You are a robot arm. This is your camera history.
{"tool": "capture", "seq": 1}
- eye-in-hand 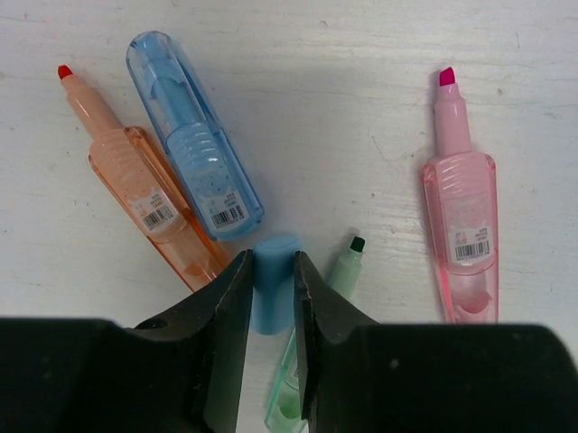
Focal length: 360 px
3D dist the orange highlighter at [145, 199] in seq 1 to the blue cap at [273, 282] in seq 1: 6.2 cm.
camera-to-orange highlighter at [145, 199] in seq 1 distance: 14.4 cm.
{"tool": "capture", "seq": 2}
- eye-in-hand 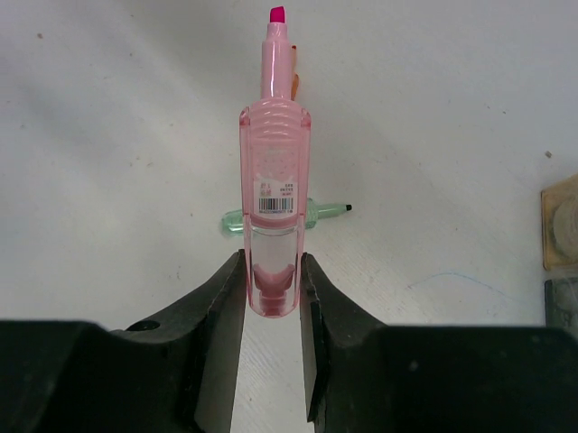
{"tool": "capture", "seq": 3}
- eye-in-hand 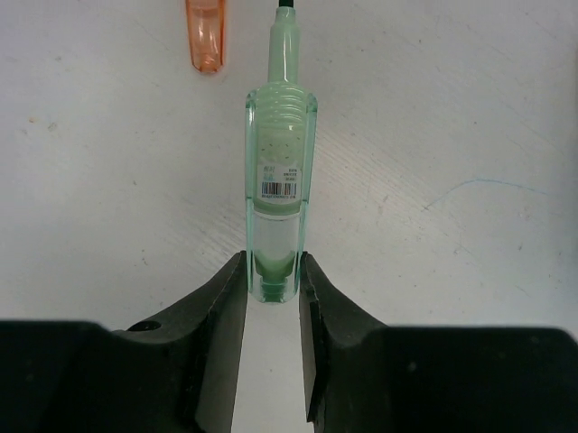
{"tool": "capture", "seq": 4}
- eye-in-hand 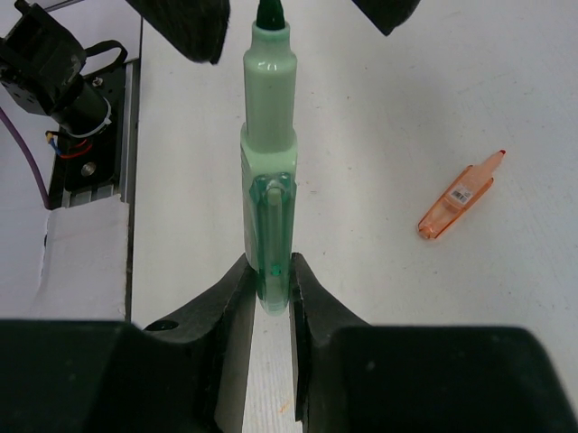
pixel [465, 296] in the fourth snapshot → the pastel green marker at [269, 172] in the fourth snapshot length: 26.8 cm.
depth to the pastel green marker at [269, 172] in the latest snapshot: 8.8 cm.
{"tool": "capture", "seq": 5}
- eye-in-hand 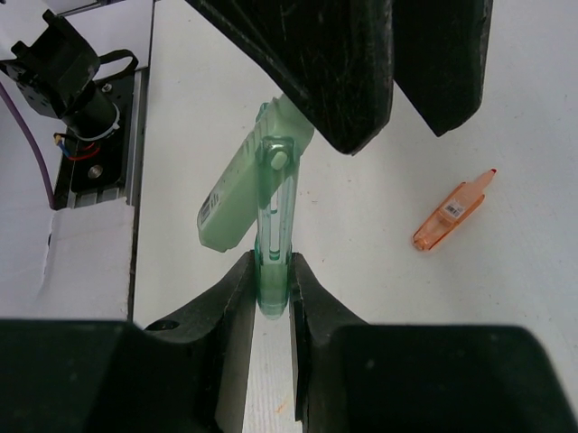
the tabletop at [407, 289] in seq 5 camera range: 32.5 cm.
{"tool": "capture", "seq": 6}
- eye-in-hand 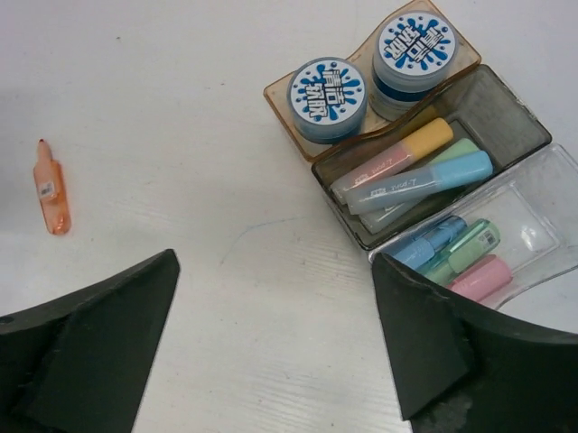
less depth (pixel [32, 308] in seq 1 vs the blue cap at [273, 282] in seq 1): The blue cap at [273, 282] in seq 1.
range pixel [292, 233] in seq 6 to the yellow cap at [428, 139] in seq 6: 14.8 cm.
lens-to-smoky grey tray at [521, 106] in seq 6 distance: 26.3 cm.
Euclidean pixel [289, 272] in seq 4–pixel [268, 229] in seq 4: 2.6 cm.
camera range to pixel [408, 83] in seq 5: 11.1 cm.
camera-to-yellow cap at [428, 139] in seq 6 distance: 31.2 cm.
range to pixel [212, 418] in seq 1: 7.8 cm.
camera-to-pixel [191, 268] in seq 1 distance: 15.5 cm.
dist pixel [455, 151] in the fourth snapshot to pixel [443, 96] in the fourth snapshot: 7.0 cm.
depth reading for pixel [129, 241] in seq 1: 16.6 cm.
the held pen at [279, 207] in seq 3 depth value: 13.6 cm.
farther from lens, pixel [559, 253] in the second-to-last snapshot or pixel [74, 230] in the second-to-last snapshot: Pixel [74, 230] in the second-to-last snapshot.
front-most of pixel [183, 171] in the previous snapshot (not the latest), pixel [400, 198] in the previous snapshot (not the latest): Pixel [400, 198] in the previous snapshot (not the latest).
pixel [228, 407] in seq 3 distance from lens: 10.1 cm.
